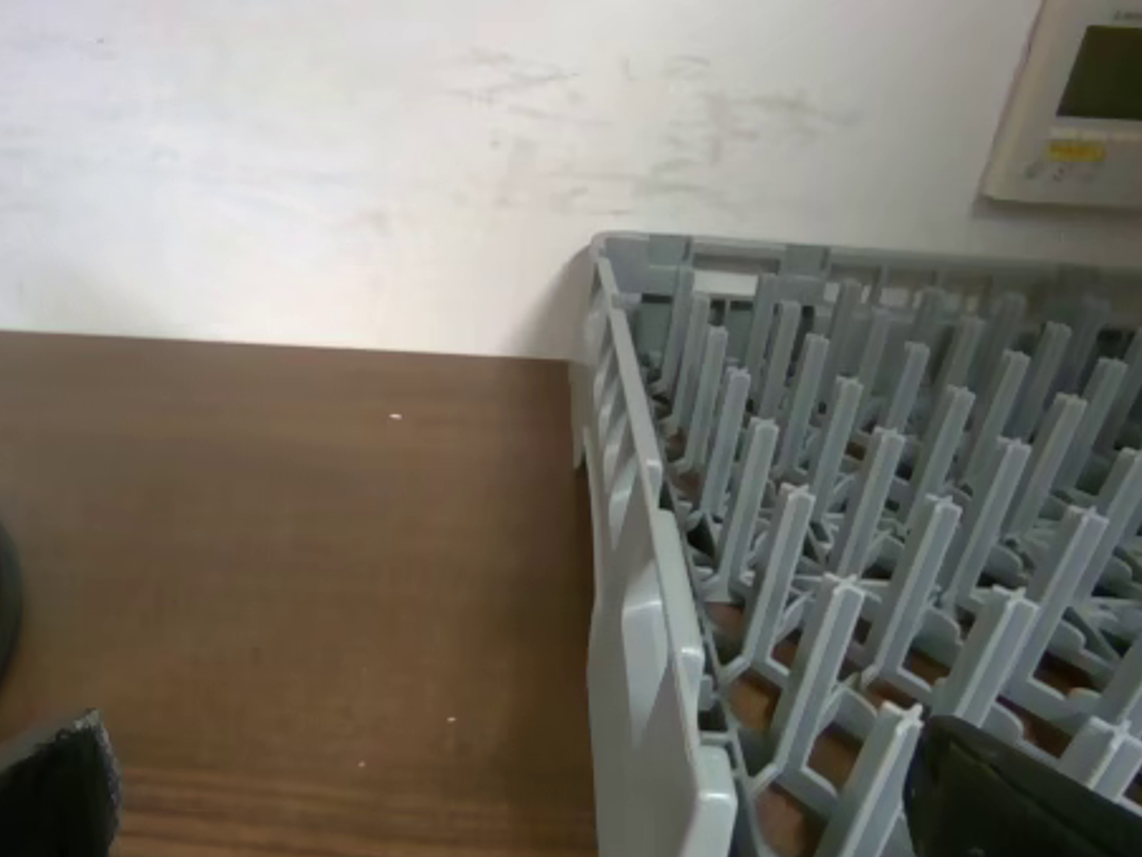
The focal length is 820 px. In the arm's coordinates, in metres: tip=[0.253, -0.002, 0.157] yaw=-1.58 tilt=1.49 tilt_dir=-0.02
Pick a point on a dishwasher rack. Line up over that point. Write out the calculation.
Dishwasher rack: at (847, 542)
Going straight down, the gripper lands: below the picture
Gap right in the picture ~ 0.165 m
Gap up in the picture ~ 0.242 m
Picture right, in the arm's axes = (cos(yaw), sin(yaw)) = (cos(-1.58), sin(-1.58)) = (-0.009, -1.000)
Picture up, in the arm's axes = (-sin(yaw), cos(yaw)) = (1.000, -0.009)
Move = gap right * picture right + gap up * picture up = 0.165 * (-0.009, -1.000) + 0.242 * (1.000, -0.009) = (0.241, -0.167) m
Target = tip + move = (0.253, -0.002) + (0.241, -0.167) = (0.494, -0.169) m
Distance to move = sqrt(0.241**2 + (-0.167)**2) = 0.293 m
Already lined up (within 0.02 m)? 0.293 >= 0.02, so no
